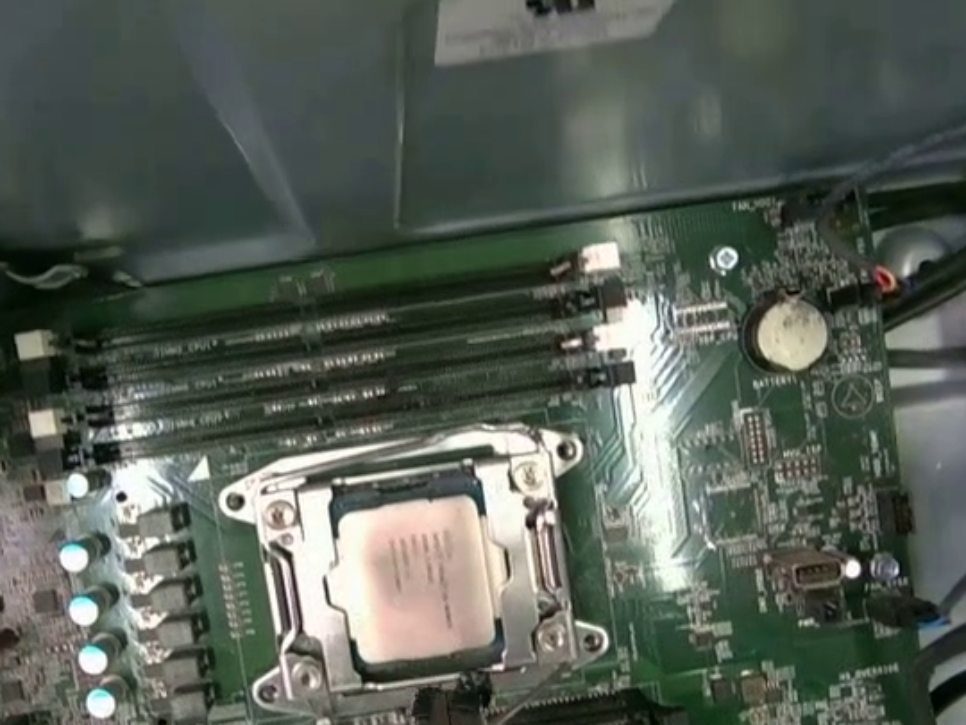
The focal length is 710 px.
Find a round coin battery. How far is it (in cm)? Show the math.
Location: (786, 330)
Endpoints: (748, 311), (821, 357)
Span in pixels = √((821 - 748)² + (357 - 311)²) = 86 px
Physical span ≈ 2.3 cm
Depth = focal length × physical span / span in pixels = 710 × 2.3 / 86 = 19.0 cm
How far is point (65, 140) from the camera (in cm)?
10.7
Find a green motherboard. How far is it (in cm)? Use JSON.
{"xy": [727, 539], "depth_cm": 20.6}
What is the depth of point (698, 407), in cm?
20.4
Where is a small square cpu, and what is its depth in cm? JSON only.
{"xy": [415, 580], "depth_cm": 19.6}
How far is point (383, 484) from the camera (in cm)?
19.7
